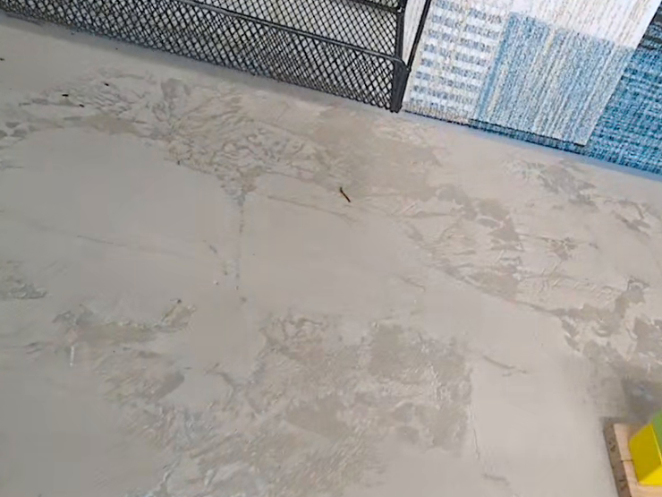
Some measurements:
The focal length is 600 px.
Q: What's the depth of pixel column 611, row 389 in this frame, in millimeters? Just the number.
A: 418
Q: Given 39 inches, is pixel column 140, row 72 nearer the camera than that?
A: Yes
